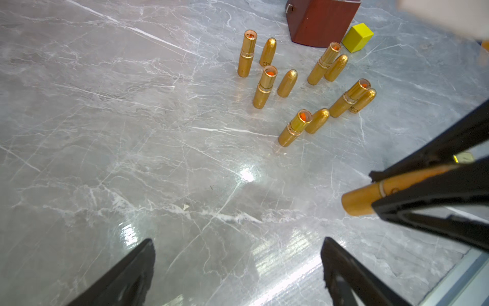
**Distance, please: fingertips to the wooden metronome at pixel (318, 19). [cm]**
roughly 32.8 cm

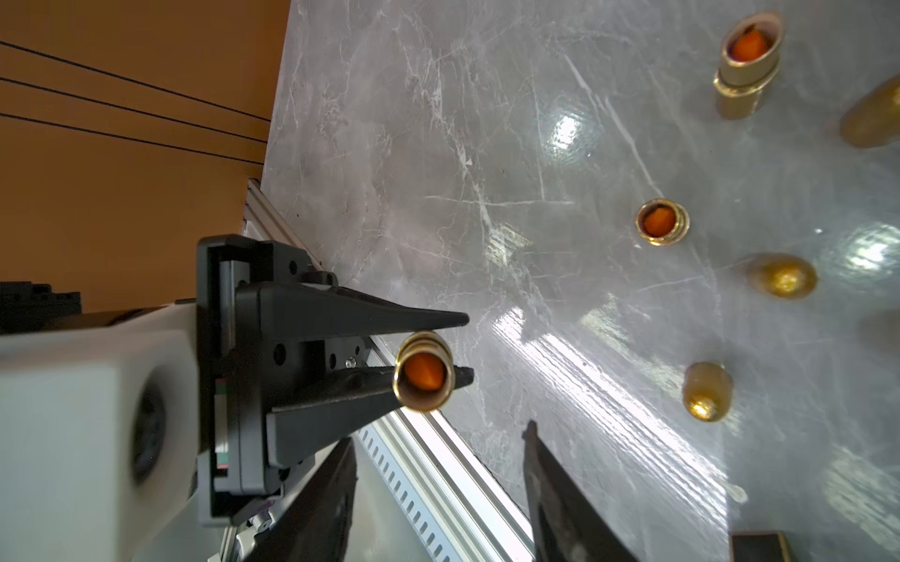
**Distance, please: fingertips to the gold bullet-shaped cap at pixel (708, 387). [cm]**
roughly 13.3 cm

